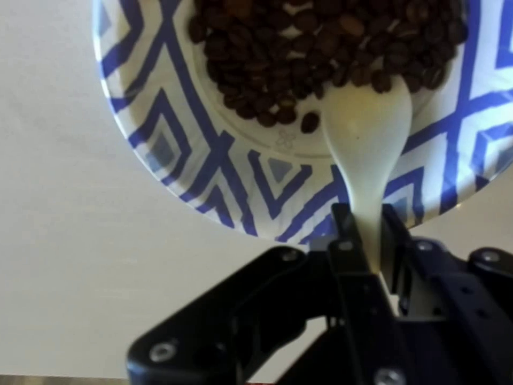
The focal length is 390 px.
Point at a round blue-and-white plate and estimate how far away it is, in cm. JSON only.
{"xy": [265, 208], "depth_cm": 17.5}
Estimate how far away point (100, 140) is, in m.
0.19
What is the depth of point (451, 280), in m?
0.10
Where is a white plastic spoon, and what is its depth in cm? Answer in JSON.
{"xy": [366, 128], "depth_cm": 16.1}
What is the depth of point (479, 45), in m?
0.14
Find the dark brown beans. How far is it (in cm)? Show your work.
Position in the image: (276, 64)
Opposite edges: (206, 63), (448, 63)
Span in pixels = 448 − 206 = 242 px
Real span ≈ 9.6 cm
Depth = focal length × real span / span in pixels = 390 × 9.6 / 242 = 15.5 cm
